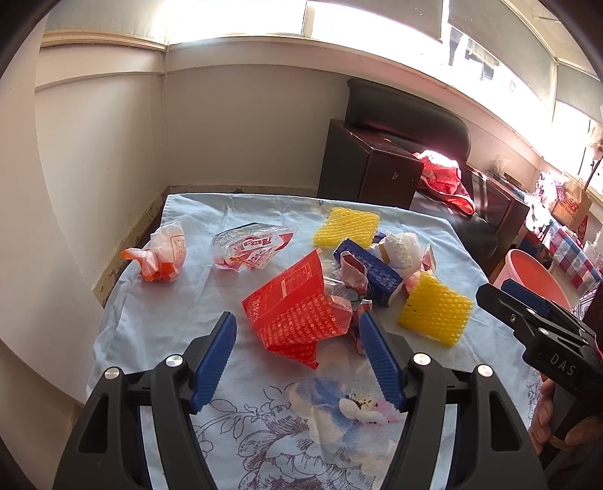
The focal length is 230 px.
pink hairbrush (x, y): Not in this picture.
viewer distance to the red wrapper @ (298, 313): 15.6 cm.
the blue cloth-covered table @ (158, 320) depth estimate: 18.6 cm.
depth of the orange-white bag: 20.4 cm.
